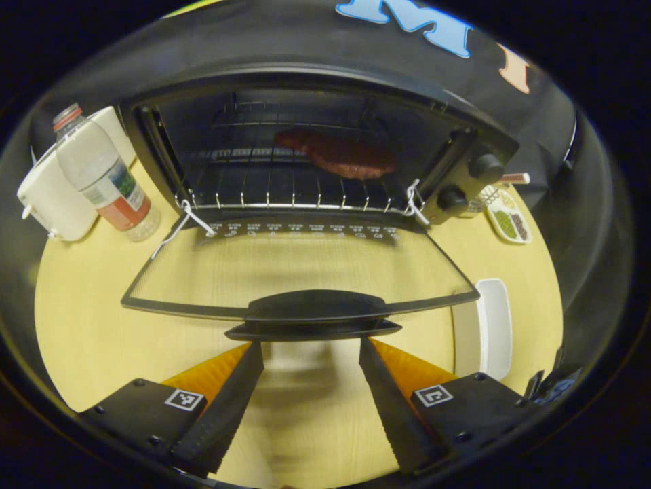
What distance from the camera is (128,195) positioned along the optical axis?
0.491ft

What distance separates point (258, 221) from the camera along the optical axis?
0.213 metres

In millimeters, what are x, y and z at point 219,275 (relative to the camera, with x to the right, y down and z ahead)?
(-101, 34, 188)

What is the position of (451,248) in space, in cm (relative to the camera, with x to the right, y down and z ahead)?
(17.3, 0.6, 26.1)

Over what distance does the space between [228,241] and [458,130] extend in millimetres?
258

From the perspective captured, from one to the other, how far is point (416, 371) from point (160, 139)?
0.253 metres

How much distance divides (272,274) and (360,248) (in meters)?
0.097

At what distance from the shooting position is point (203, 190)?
0.192m

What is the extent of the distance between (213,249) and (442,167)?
25.2cm

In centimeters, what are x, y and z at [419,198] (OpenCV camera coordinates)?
(10.5, -5.7, 22.0)

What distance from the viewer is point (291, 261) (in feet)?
0.690

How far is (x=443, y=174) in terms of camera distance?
0.192 metres

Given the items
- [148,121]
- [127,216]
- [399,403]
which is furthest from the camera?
[127,216]

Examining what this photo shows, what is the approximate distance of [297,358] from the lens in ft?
0.541

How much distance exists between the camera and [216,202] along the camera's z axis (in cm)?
19.7

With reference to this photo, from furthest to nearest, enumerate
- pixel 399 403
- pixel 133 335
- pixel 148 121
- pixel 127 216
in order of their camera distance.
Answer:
pixel 127 216 → pixel 133 335 → pixel 148 121 → pixel 399 403

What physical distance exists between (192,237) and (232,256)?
5.5 centimetres

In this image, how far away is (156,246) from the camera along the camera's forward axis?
7.56 inches

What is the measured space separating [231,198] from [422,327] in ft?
0.819

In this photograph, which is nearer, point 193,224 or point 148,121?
point 148,121

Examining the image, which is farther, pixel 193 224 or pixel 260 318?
pixel 193 224

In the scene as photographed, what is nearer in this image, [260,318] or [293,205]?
[260,318]

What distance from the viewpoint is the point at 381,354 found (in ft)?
0.376
